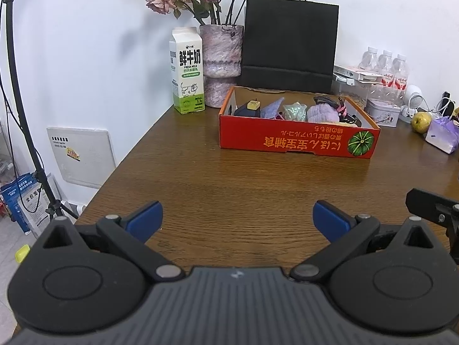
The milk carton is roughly 8 cm across.
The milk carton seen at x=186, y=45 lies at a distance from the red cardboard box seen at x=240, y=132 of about 29 cm.
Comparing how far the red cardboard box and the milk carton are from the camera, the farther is the milk carton.
